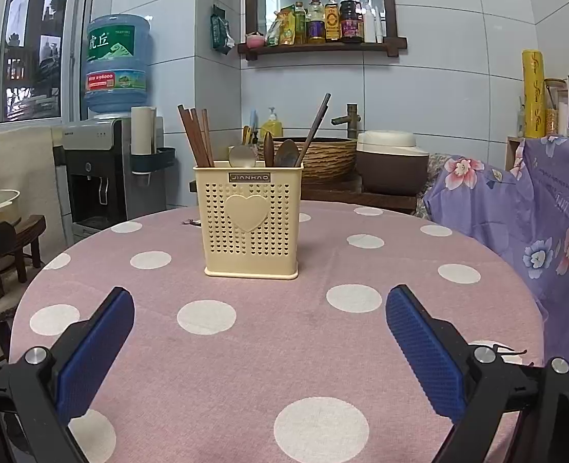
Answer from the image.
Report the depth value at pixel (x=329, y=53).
Pixel (x=329, y=53) sits about 123.8 centimeters away.
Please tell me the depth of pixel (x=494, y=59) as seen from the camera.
It's 101.8 centimeters away.
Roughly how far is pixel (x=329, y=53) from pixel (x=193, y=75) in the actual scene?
Just about 62.1 centimeters.
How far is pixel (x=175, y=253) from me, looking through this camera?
Looks like 50.9 centimeters.
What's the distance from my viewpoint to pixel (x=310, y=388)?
24.6 centimeters.
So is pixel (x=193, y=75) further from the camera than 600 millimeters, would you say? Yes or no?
Yes.
